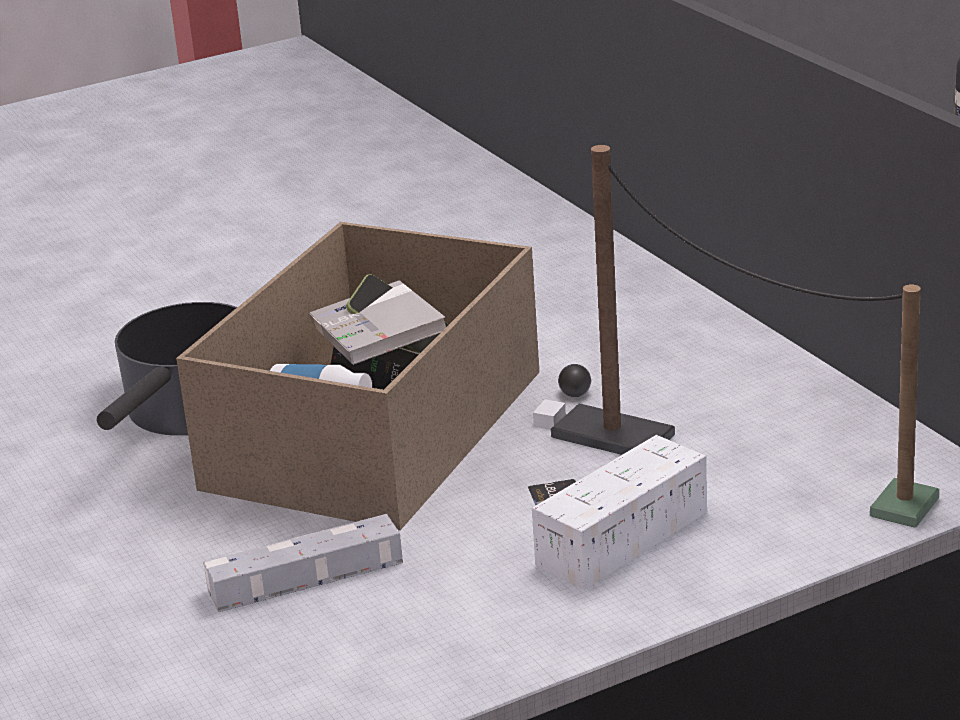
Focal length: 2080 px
Operator: What's the distance from my viewpoint to pixel 299,574?
[A] 1.04 m
[B] 2.15 m
Robot: B
Operator: Would you say the book at 378,324 lies more than 2 m from where the camera is?
[A] No
[B] Yes
Robot: B
Operator: What distance is there between pixel 299,574 and the block at 548,414?
[A] 0.81 m
[B] 0.41 m
Robot: B
Operator: If I'm looking through this camera, how far away is the box at 303,562?
[A] 7.87 m
[B] 2.15 m
[C] 4.11 m
Robot: B
Operator: How far is pixel 215,592 from me, looking through this camera?
[A] 2.13 m
[B] 1.05 m
Robot: A
